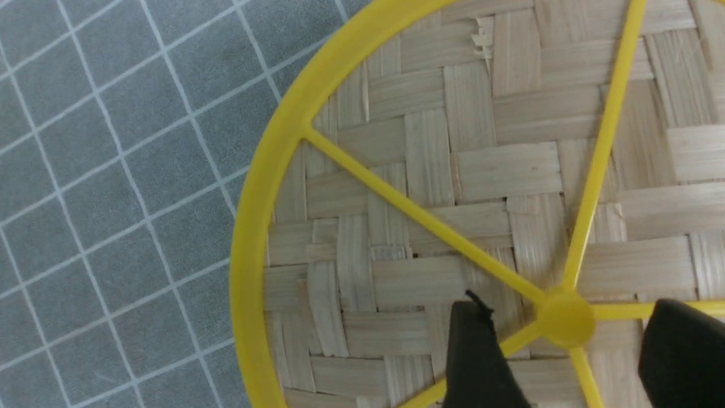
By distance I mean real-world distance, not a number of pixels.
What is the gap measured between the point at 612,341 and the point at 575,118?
2.44 inches

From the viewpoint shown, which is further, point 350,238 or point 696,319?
point 350,238

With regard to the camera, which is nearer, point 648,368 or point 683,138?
point 648,368

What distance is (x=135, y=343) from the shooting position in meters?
0.284

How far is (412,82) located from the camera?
16.3 cm

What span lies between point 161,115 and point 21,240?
4.64 inches

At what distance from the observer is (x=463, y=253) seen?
14.8 cm

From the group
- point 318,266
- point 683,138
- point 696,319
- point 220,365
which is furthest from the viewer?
point 220,365

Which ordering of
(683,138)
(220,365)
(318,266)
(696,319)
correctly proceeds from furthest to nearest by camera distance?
(220,365)
(318,266)
(683,138)
(696,319)

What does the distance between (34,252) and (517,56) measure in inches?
11.38

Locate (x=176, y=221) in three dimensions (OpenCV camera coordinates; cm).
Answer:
(-10.2, 0.6, 27.7)

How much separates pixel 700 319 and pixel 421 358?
7.6 cm

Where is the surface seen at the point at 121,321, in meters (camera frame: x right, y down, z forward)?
(-0.136, 0.062, 0.286)

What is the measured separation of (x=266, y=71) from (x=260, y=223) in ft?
0.365

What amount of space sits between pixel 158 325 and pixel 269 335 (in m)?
0.129

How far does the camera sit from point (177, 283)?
0.277m

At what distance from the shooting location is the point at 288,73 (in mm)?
259

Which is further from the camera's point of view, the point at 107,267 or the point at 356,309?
the point at 107,267

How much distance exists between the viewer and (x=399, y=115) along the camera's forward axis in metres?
0.163

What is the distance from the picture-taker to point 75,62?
291mm

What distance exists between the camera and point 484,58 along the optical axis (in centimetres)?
15.6

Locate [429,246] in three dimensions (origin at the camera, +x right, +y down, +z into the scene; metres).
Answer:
(0.019, 0.011, 0.154)

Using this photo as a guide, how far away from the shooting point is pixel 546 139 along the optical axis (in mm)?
146
